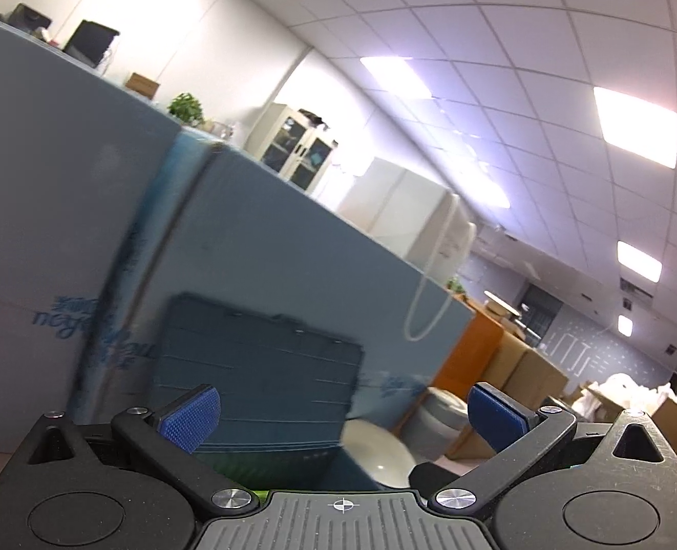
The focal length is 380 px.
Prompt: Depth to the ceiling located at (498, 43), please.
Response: 201.8 cm

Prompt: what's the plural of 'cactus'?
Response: cacti, or cactuses

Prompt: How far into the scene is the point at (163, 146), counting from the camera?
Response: 19.2 cm

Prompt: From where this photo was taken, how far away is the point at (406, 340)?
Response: 42.7 cm

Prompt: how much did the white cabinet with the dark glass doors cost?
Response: can't tell from the photo

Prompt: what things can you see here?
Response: there's a blue-grey partition, a storage bin, a glass-doored cabinet, a small green plant, cardboard boxes, ceiling lights and the gripper.

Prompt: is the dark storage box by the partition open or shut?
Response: it's open, with its lid tipped back against the partition.

